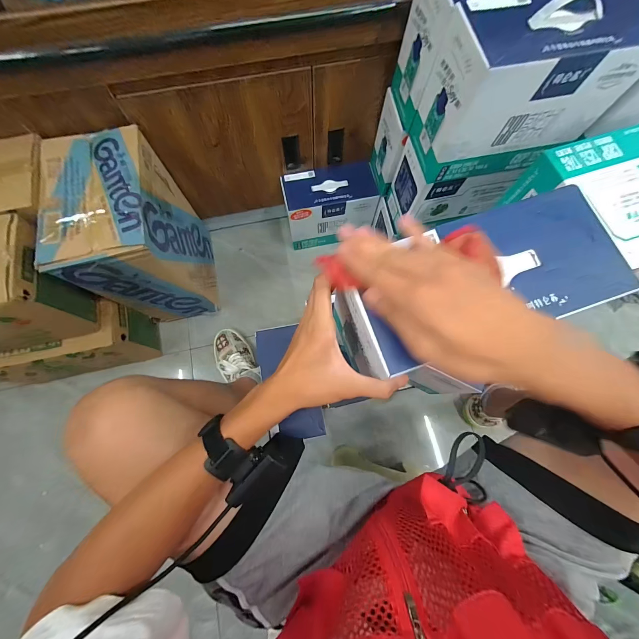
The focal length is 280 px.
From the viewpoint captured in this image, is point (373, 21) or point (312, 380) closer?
point (312, 380)

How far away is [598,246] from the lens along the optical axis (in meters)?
0.285

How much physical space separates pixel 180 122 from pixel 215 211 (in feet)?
0.910

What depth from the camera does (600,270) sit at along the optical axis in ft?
0.907

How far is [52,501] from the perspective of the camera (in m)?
1.224

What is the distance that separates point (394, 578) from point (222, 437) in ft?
0.719

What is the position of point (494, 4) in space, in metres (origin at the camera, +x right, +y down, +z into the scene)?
(0.243, -0.436, 0.391)

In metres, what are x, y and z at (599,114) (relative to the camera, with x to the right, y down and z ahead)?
(0.471, -0.345, 0.475)

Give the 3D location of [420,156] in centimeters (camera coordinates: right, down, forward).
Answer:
(20.2, -32.4, 56.2)

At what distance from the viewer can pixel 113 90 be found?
52.7 cm

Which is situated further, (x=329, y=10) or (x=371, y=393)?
(x=329, y=10)

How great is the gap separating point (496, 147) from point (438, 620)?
65.5 centimetres

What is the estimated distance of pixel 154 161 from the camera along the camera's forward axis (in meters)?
0.638

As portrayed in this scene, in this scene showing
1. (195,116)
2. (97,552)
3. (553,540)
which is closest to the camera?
(97,552)

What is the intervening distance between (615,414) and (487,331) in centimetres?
9.6

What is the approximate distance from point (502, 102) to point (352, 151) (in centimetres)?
42.7

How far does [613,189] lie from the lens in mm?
405

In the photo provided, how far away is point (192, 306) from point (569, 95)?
0.900 metres

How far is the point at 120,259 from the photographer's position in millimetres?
553

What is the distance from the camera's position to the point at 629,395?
0.189 metres

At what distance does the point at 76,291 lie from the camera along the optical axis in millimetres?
587

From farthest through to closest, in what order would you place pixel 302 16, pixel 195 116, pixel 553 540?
pixel 195 116 > pixel 302 16 > pixel 553 540

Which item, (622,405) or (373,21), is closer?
(622,405)
